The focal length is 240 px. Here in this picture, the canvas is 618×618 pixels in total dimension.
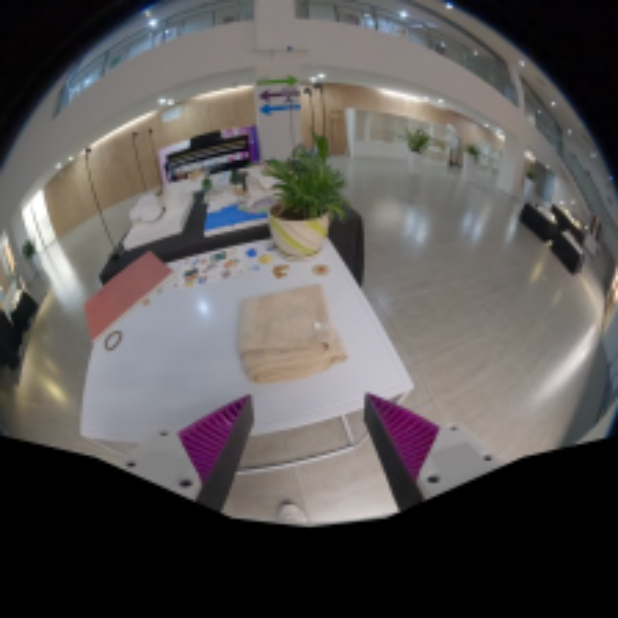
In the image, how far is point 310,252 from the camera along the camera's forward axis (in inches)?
27.02

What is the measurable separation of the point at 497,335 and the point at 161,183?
6.445 metres

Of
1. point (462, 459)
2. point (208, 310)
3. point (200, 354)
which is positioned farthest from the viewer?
point (208, 310)

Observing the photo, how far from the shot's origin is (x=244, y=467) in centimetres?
98.0

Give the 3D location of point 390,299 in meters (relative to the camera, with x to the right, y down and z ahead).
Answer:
(0.618, -0.067, 1.774)

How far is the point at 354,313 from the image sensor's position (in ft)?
1.914

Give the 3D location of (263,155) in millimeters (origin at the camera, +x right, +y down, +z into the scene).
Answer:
(-686, -2277, 3050)

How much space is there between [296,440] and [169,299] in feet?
2.994

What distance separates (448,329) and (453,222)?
6.794 feet

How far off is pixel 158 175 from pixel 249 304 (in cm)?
580.5

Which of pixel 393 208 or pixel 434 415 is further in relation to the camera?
pixel 393 208

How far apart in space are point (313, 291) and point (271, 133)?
3375 mm

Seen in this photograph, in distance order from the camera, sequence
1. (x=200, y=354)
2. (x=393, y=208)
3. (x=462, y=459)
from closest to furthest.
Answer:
(x=462, y=459) < (x=200, y=354) < (x=393, y=208)

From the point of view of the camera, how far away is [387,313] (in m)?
1.680

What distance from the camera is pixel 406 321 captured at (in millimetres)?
1625

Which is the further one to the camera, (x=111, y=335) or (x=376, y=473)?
(x=376, y=473)

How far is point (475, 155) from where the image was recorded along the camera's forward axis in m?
3.936

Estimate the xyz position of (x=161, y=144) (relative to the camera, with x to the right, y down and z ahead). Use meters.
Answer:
(-3.341, -3.685, 3.650)

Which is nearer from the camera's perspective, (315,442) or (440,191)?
(315,442)

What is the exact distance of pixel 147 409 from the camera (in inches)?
15.65

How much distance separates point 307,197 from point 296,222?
0.071m

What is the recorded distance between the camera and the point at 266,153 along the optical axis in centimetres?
302.5

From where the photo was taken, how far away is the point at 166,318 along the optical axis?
0.573 metres
